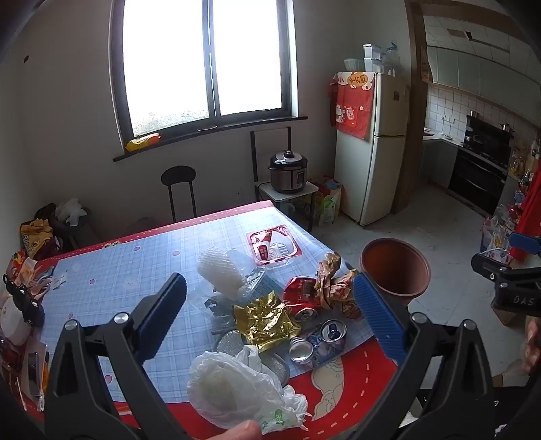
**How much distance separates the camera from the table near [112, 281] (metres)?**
The table near [112, 281] appears at a camera distance of 0.509 metres.

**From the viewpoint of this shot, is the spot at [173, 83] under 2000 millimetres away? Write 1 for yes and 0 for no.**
1

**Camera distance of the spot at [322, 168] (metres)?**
The estimated depth of the spot at [322, 168] from the camera is 2.033 metres.

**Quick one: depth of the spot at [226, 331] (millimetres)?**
The spot at [226, 331] has a depth from the camera of 367 millimetres.

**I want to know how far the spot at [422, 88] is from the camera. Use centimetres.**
Seen from the camera, the spot at [422, 88] lies at a depth of 125.7 centimetres.

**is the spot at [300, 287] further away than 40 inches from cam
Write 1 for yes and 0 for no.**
0

